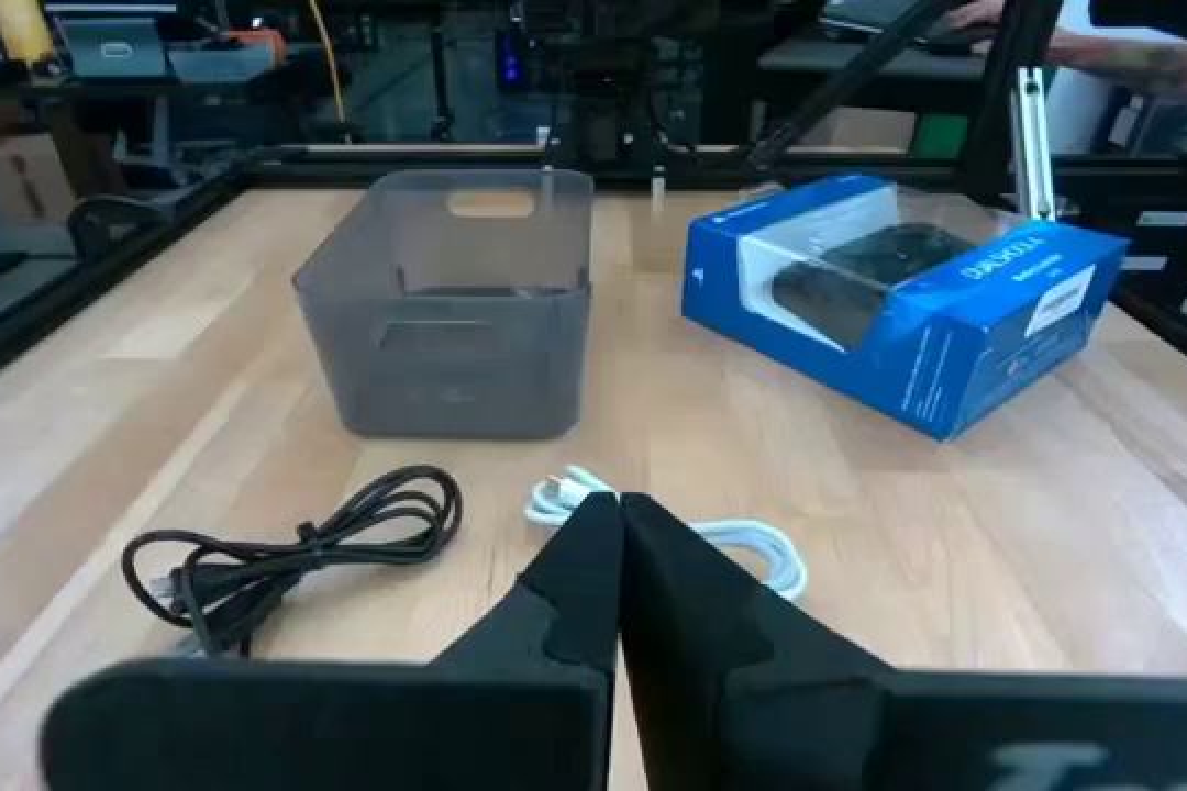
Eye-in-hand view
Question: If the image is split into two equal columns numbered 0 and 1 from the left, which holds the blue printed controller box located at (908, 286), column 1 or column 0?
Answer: Column 1

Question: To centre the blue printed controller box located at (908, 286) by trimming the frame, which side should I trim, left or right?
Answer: Left

